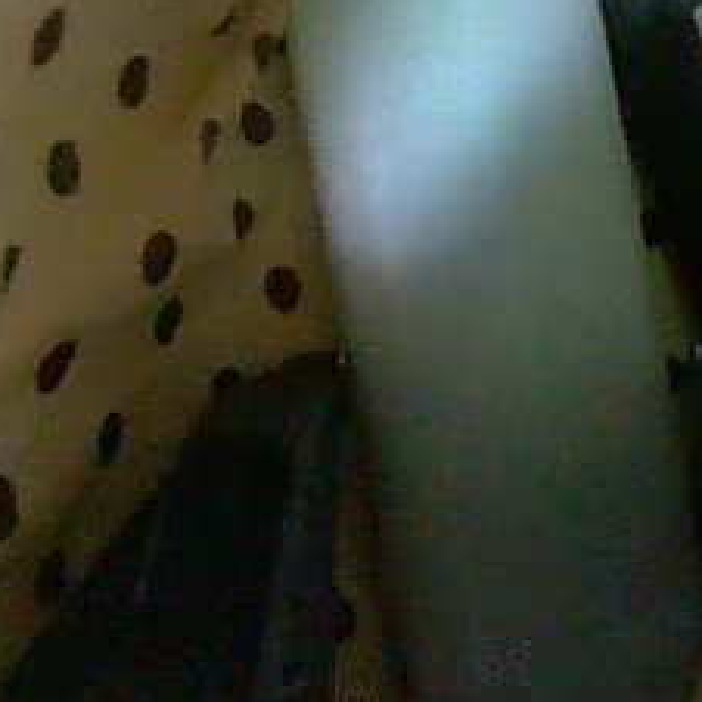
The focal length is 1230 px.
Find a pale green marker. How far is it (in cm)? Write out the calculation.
Position in the image: (483, 290)
Edge pixels: (368, 430), (667, 375)
Size in the image = sqrt((667 - 368)^2 + (430 - 375)^2) = 304 px
True size ≈ 2.4 cm
Distance from the camera = focal length * true size / size in the image = 1230 * 2.4 / 304 = 9.7 cm
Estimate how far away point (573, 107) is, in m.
0.100
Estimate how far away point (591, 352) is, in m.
0.095
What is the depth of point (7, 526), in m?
0.080
